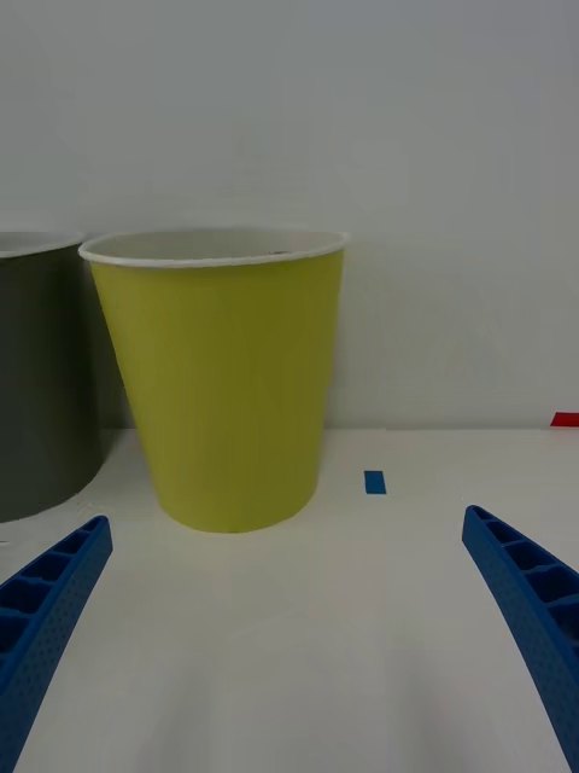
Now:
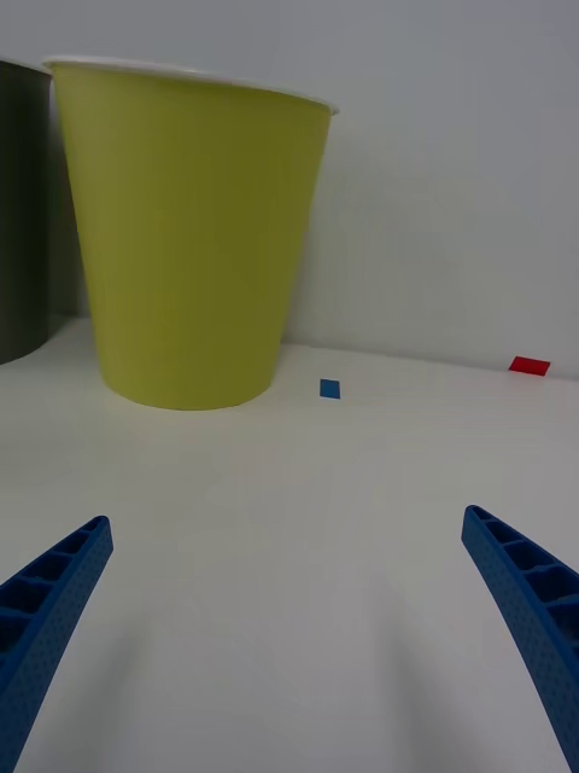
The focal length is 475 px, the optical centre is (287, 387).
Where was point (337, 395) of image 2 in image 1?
[381, 489]
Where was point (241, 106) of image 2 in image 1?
[261, 278]
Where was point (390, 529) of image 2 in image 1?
[452, 655]
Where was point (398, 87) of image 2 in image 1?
[401, 187]
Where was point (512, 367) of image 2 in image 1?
[553, 423]
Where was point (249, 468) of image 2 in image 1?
[308, 595]
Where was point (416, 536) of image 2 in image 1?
[479, 661]
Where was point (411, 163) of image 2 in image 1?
[424, 252]
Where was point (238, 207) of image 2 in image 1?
[267, 357]
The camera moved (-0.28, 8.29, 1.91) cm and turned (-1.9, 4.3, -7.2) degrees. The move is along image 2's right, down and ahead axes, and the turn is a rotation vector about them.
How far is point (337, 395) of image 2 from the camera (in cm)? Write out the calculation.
In image 1: (381, 489)
Lens distortion: small
Corrected for the turn = (381, 489) rotated by (1.9, -4.3, 7.2) degrees = (332, 480)
Disparity in y = 480 - 395 = 85 px
Pixels from centre = 480 - 387 = 93 px
Depth = (focal length * move down - pixels from centre * move ahead) / disparity = (475 * 8.29 - 93 * 1.91) / 85 = (3937.75 - 177.63) / 85 = 3760.12 / 85 = 44.2 cm
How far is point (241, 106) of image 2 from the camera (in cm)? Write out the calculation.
In image 1: (261, 278)
Lens distortion: small
Corrected for the turn = (261, 278) rotated by (1.9, -4.3, 7.2) degrees = (240, 256)
Disparity in y = 256 - 106 = 150 px
Pixels from centre = 256 - 387 = -131 px
Depth = (focal length * move down - pixels from centre * move ahead) / disparity = (475 * 8.29 - (-131) * 1.91) / 150 = (3937.75 - (-250.21)) / 150 = 4187.96 / 150 = 27.9 cm
